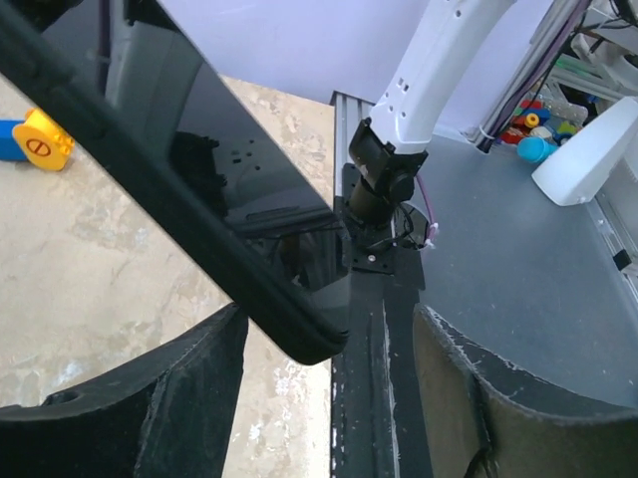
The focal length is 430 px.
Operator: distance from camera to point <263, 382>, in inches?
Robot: I'd say 16.9in.
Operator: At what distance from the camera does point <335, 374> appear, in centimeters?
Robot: It's about 45.0cm away.
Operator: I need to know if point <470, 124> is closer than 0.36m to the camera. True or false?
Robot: false
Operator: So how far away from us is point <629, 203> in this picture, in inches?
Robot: 34.6in.
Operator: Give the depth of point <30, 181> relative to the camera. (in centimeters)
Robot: About 50.5cm.
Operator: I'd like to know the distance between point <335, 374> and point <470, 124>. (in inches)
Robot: Roughly 23.2in in a straight line.
